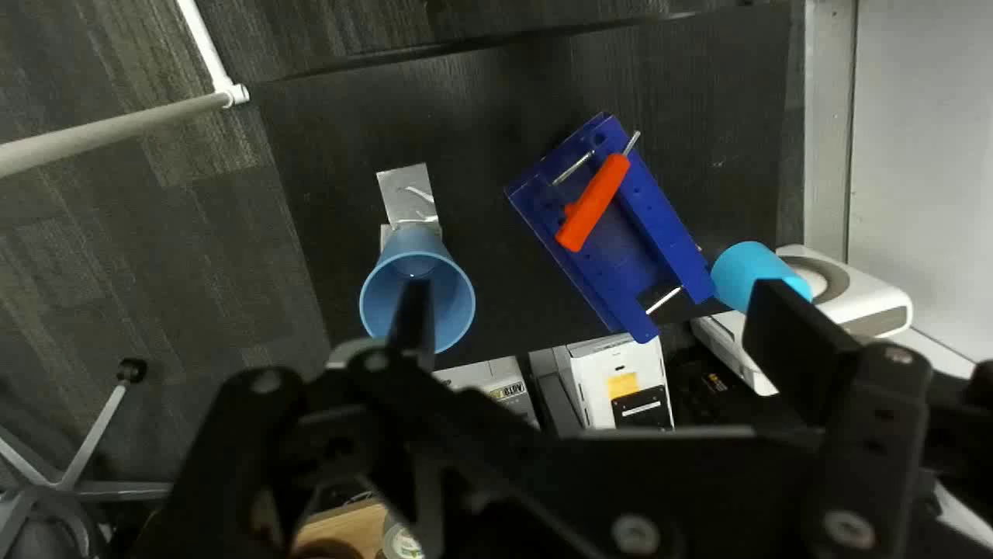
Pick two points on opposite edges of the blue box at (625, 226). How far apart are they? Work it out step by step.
Real size ≈ 12.2 cm
Endpoints: (565, 273), (665, 197)
Size in the image = √((665 − 565)² + (273 − 197)²) = 126 px
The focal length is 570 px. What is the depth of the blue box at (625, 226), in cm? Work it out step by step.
Depth = focal length × real size ÷ size in the image = 570 × 12.2 ÷ 126 = 55.2 cm
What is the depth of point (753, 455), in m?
0.087
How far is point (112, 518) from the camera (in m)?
1.721
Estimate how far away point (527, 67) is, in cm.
53.4
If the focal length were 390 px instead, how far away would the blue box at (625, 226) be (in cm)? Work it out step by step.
Depth = focal length × real size ÷ size in the image = 390 × 12.2 ÷ 126 = 37.8 cm
